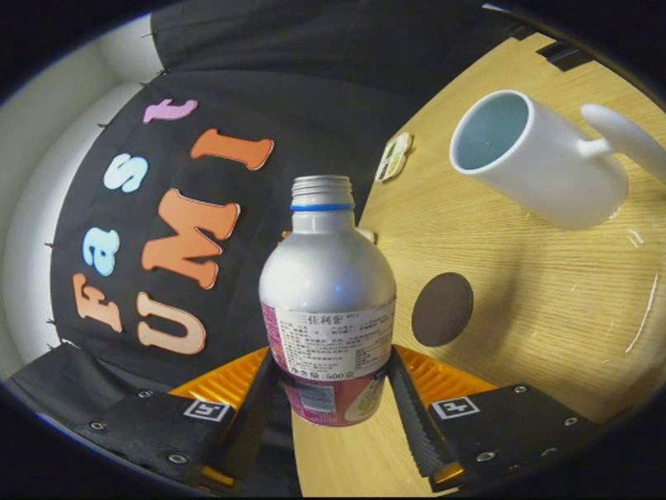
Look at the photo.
Q: How far off is the point at column 313, row 231 from whoever took this picture?
(A) 29.8 cm (B) 10.9 cm (C) 18.0 cm (D) 6.6 cm
A: B
Q: distance camera the silver bottle near column 327, row 278
(A) 9.9 cm (B) 5.0 cm
A: A
Q: For this image, determine the depth of the point at column 277, row 290.
(A) 10.4 cm (B) 16.7 cm
A: A
Q: What's the camera depth reading for the point at column 202, row 414?
(A) 9.2 cm (B) 6.3 cm
A: B
Q: Which is the closer of the two, the point at column 354, row 261 or the point at column 109, row 341?
(A) the point at column 109, row 341 (B) the point at column 354, row 261
A: B
Q: From the camera, how far is the point at column 280, row 147?
(A) 151.4 cm (B) 703.5 cm (C) 70.2 cm (D) 326.3 cm
A: C
Q: Kindly provide the distance between the silver bottle near column 327, row 278 and the point at column 354, row 261.
A: 1.3 cm
